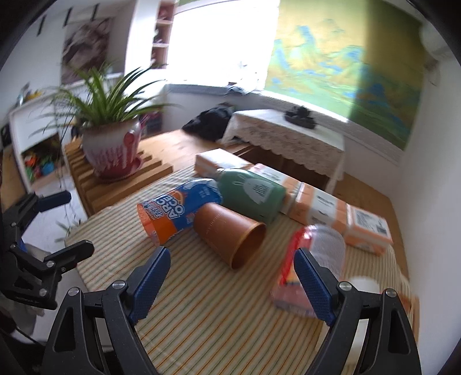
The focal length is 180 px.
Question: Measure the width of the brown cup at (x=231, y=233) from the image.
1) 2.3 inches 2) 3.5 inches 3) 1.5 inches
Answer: 1) 2.3 inches

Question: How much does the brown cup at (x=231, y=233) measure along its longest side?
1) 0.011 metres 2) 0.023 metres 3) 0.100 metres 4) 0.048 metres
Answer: 3) 0.100 metres

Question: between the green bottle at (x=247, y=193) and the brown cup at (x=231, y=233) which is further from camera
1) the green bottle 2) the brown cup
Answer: 1) the green bottle

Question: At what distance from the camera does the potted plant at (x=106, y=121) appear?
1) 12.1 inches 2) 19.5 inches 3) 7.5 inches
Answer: 1) 12.1 inches

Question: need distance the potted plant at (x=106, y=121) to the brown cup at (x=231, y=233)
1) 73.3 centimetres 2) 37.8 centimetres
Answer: 2) 37.8 centimetres

